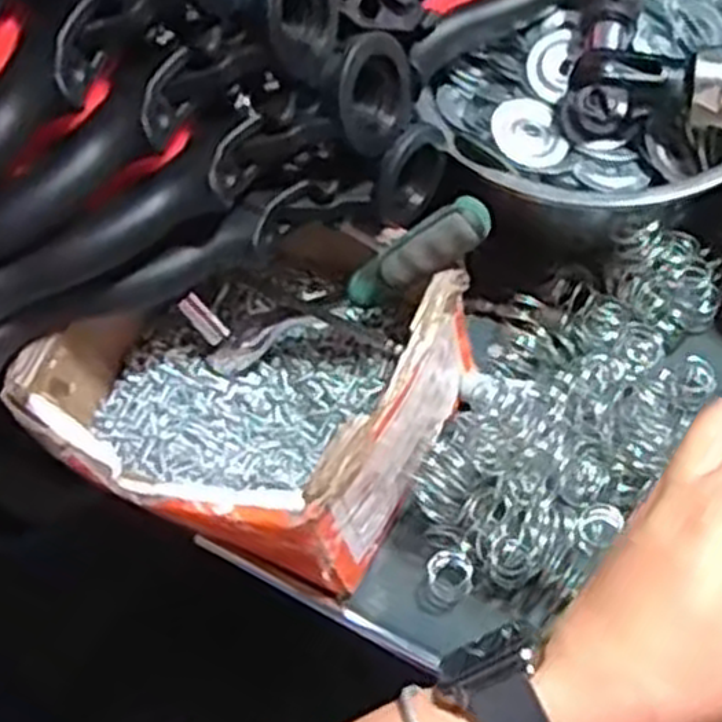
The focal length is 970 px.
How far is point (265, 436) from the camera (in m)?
0.38
